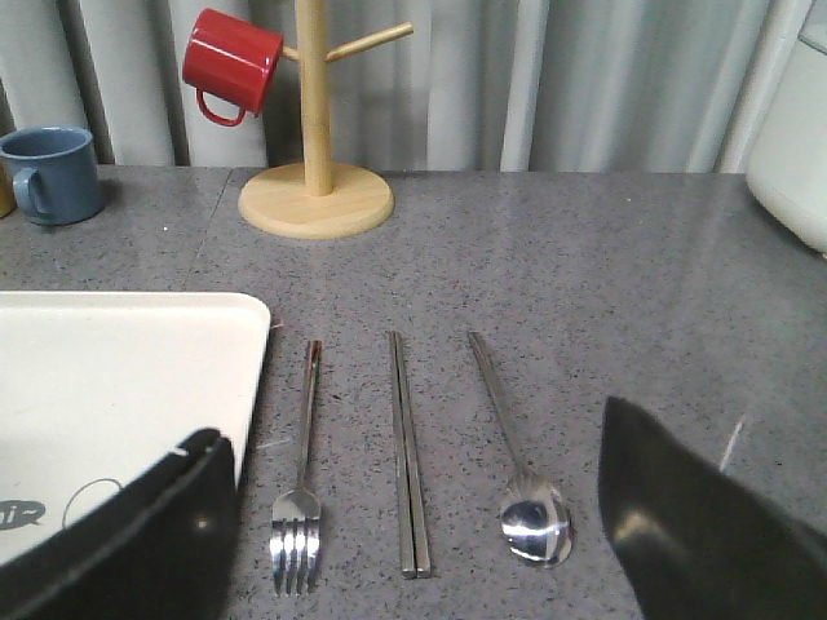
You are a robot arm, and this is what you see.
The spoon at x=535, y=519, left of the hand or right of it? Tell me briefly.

Right, judging by the image.

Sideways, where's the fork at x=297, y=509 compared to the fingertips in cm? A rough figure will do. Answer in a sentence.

I'd say 6 centimetres to the left.

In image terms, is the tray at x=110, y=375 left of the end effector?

Yes

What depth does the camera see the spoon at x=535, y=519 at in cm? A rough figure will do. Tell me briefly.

Around 33 centimetres.

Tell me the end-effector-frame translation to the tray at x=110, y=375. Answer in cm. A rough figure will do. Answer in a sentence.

In the end effector's own frame, reaching the tray at x=110, y=375 takes a move of 20 centimetres to the left, 12 centimetres down and 27 centimetres forward.

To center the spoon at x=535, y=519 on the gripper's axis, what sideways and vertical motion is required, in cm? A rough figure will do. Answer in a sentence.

Move the gripper 6 centimetres to the right and 16 centimetres down.

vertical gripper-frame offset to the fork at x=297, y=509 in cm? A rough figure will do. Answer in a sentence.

You need 14 centimetres down.

